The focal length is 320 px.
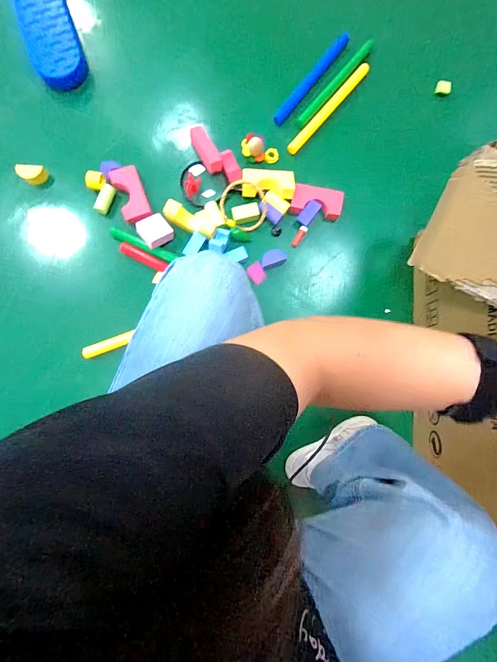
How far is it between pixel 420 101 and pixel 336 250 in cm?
59.2

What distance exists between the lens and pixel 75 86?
97.0cm

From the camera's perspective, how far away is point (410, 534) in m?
0.35

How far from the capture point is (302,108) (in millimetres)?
988

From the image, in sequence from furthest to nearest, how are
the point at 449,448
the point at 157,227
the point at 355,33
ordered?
the point at 355,33
the point at 157,227
the point at 449,448

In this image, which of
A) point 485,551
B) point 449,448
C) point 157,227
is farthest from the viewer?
point 157,227

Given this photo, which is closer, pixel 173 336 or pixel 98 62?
pixel 173 336

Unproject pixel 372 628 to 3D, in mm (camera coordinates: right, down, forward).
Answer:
(131, 315, 340)

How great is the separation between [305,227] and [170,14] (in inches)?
31.13

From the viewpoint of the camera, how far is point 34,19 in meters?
0.91

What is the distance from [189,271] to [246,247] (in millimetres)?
529

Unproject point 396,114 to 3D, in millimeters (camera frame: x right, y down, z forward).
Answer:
(484, -711, 1048)

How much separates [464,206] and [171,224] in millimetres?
680

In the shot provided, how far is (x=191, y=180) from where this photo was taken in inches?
35.71

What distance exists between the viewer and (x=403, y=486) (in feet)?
1.27

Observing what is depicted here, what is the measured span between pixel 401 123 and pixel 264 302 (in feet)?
2.52

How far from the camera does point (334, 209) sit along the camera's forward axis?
913 mm

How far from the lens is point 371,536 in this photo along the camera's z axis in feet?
1.22

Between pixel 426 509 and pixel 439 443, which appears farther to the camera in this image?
pixel 439 443

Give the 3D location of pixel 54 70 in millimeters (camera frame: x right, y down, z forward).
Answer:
(-569, -764, 937)

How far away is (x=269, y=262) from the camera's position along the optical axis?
0.89 metres

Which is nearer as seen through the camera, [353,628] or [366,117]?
[353,628]

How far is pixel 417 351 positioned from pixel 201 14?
1.27m
